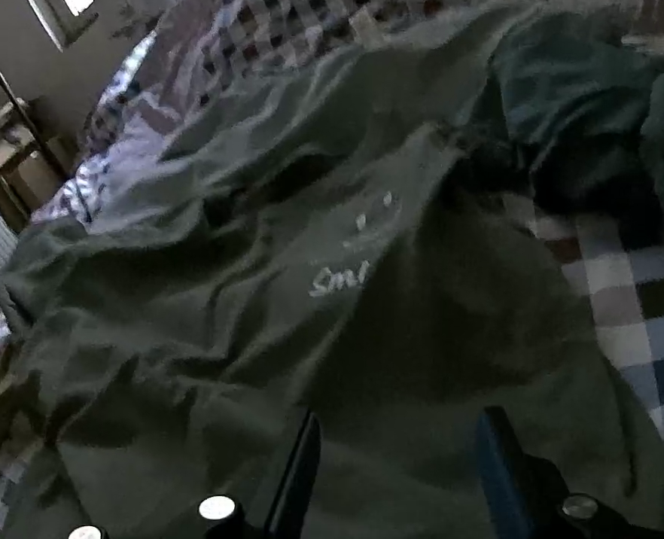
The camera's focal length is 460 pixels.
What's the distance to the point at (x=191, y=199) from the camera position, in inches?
19.1 inches
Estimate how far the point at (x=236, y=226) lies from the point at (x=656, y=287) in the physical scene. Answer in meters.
0.333 meters
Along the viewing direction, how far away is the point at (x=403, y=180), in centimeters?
29.0 centimeters
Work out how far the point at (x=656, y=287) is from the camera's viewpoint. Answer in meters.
0.190 meters
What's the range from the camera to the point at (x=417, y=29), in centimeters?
42.9 centimeters
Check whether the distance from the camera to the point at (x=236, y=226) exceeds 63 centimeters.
No
